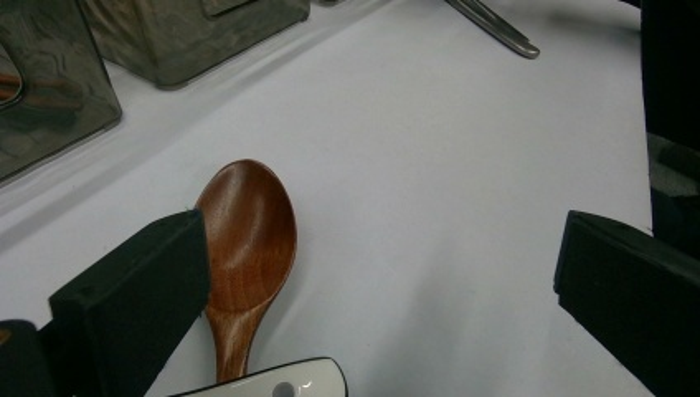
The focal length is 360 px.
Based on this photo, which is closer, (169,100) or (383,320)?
(383,320)

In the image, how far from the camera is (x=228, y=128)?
197 millimetres

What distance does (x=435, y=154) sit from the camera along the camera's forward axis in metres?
0.21

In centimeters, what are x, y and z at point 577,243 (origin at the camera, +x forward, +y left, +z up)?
(7.5, -4.8, -0.9)

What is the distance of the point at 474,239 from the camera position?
171mm

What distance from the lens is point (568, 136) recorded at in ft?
0.79

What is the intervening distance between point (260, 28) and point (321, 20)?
0.07 metres

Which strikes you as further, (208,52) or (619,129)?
(619,129)

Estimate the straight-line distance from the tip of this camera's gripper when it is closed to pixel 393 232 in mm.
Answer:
55

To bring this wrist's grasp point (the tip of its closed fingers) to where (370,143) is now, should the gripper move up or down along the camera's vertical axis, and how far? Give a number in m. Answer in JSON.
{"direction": "up", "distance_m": 0.039}

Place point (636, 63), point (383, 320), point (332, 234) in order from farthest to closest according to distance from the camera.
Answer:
point (636, 63) → point (332, 234) → point (383, 320)

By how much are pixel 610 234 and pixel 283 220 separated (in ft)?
0.36

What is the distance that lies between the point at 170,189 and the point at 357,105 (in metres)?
0.12

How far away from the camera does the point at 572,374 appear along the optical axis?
0.14 m

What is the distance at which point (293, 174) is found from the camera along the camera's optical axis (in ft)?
0.60

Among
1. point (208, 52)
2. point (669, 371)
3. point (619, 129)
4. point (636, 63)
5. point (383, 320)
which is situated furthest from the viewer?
point (636, 63)

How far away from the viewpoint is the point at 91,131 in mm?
176

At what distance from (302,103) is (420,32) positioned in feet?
0.51

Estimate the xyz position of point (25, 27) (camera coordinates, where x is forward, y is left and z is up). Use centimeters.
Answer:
(13.4, 12.2, 6.4)

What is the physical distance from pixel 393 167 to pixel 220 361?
0.12 metres

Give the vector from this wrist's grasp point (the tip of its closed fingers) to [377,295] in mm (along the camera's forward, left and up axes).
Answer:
(32, -1, -32)

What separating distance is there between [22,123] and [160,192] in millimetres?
59

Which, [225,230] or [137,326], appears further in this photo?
[225,230]

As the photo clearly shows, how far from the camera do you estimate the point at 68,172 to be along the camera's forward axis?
162mm

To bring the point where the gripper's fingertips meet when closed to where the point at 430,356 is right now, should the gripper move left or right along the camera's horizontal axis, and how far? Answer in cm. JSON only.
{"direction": "right", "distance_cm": 2.0}

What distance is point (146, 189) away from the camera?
0.16 meters

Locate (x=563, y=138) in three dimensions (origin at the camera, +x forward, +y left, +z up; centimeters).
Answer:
(23.8, -14.3, 4.0)
